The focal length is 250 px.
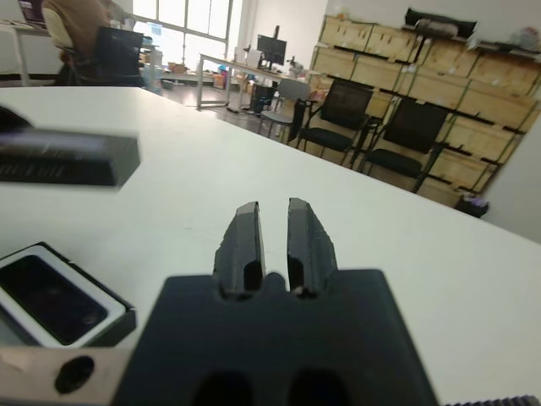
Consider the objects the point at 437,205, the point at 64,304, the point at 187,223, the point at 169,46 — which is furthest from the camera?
the point at 169,46

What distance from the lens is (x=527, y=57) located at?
6.963 feet

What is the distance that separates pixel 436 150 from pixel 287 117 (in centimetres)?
152.1

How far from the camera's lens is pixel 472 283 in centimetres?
32.8

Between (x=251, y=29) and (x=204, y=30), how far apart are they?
960 mm

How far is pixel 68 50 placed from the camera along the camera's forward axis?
66.08 inches

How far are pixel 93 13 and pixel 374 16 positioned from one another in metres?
2.676

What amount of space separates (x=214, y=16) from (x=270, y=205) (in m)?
5.612

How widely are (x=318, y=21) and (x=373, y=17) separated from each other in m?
1.162

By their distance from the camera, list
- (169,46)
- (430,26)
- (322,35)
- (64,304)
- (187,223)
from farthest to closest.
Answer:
(169,46), (322,35), (430,26), (187,223), (64,304)

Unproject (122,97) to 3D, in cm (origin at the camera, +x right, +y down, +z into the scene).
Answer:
(-44.3, -33.6, 70.2)

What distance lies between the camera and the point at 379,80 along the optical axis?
2.807 metres

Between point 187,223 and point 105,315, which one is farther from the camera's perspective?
point 187,223

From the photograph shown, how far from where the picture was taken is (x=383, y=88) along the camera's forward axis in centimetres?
279.9

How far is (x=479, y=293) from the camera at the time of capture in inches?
12.34

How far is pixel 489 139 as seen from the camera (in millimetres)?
2310

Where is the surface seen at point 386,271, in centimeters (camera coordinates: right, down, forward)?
(13.2, 6.7, 30.9)

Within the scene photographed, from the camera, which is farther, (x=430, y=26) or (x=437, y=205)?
(x=430, y=26)

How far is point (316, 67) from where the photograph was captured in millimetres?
3171

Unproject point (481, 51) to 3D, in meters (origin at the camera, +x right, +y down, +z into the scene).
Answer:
(1.925, -1.580, 2.324)

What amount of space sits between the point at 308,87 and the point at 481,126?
5.503 ft

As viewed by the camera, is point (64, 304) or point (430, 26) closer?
point (64, 304)

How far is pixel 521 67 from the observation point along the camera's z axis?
2211 millimetres
